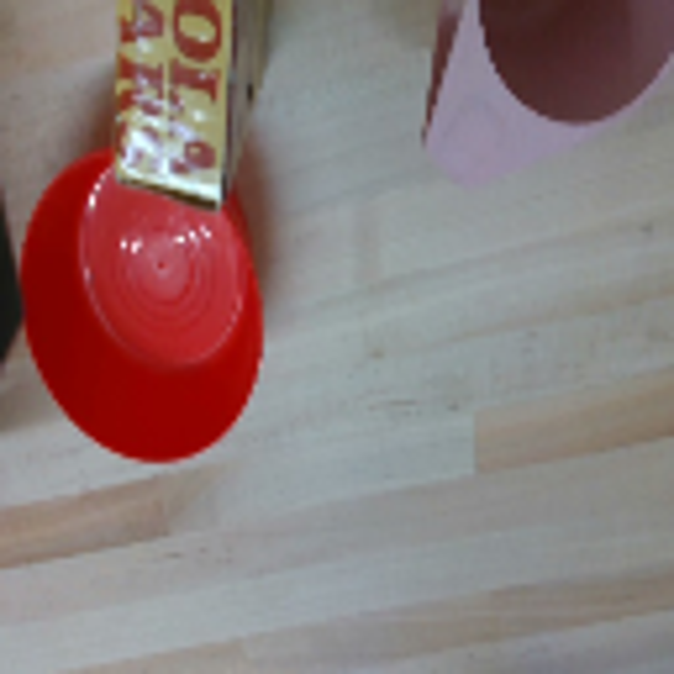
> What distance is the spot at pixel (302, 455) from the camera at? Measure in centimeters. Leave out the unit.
38.0
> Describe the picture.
A blurry view from above shows a shiny red bowl-like object touching a yellow box with red lettering, with a pink hollow object near the top right, all on a pale wooden surface.
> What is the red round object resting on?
A light wooden surface.
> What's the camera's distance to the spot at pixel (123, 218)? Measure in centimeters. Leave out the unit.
33.2
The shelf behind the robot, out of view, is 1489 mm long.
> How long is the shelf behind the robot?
1489 mm.
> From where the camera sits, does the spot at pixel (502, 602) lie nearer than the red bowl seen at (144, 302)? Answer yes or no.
no
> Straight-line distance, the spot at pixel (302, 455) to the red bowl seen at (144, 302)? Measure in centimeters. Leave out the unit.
11.1
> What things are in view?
A red bowl-like object, a yellow box with red letters, a pink hollow object, a dark object at the left edge and a wooden surface.
